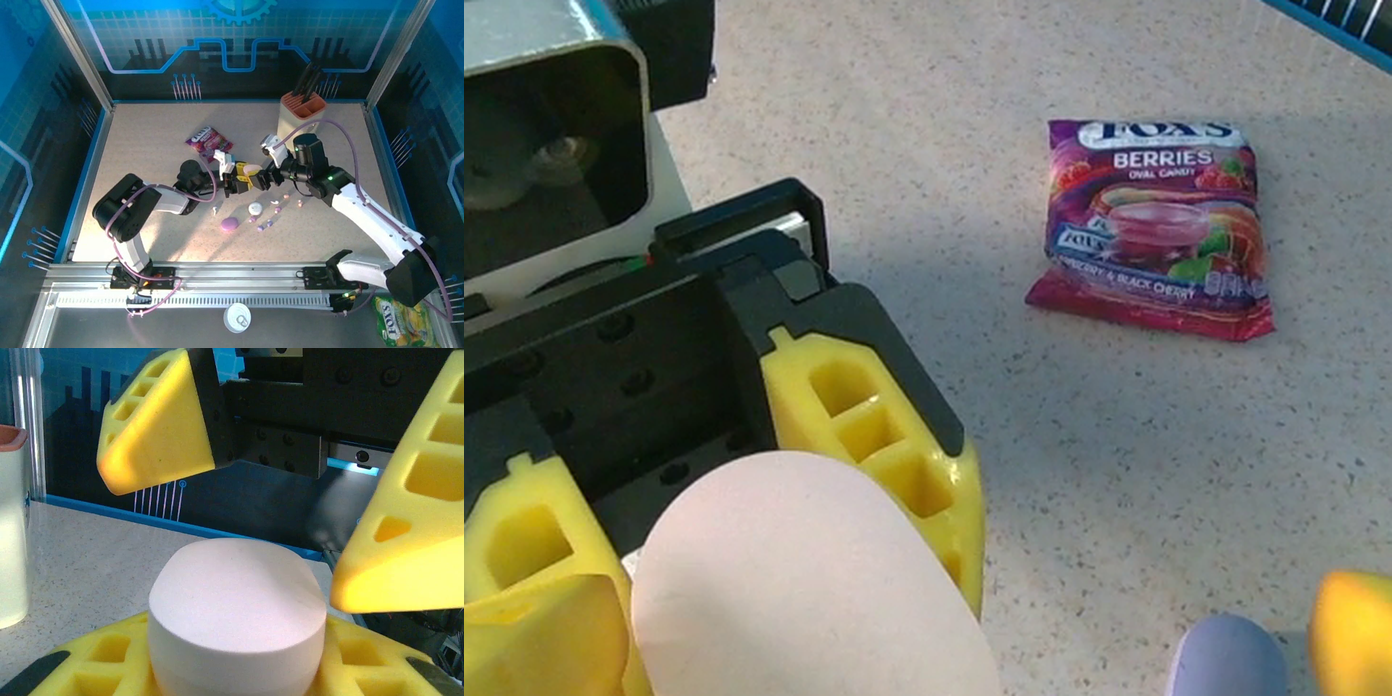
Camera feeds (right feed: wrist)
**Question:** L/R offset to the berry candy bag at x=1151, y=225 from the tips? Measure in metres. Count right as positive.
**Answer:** 0.102

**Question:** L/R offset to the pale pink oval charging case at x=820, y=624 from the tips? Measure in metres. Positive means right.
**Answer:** -0.019

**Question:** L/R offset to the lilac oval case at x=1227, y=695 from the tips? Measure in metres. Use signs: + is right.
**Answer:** 0.099

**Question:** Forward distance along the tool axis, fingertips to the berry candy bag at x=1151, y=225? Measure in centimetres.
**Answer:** 31.2

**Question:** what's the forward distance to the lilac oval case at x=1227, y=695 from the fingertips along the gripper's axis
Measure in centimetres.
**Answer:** 11.9

